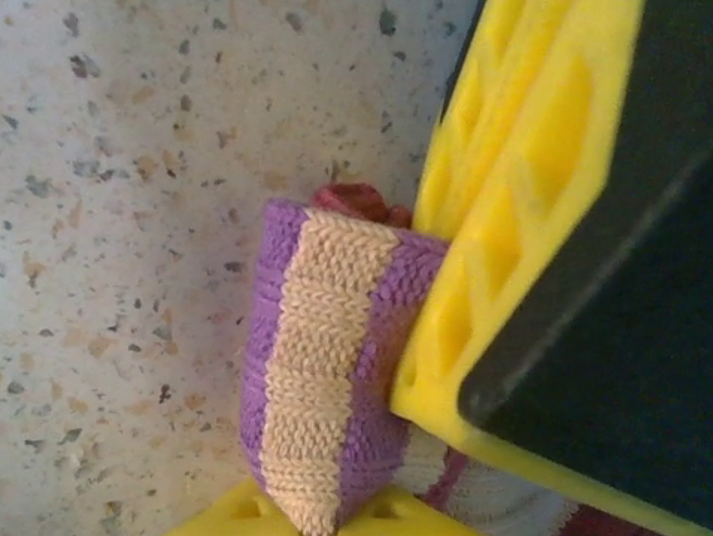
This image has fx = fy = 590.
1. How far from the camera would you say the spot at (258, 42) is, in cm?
8.4 centimetres or so.
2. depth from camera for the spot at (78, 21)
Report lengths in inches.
Maybe 2.8 inches.
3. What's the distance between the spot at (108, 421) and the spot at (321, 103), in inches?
They're about 2.3 inches apart.
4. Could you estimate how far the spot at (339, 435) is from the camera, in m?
Looks like 0.074 metres.
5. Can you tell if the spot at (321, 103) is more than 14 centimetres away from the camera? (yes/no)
no
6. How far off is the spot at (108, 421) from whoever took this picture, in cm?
The camera is 8.4 centimetres from the spot at (108, 421).
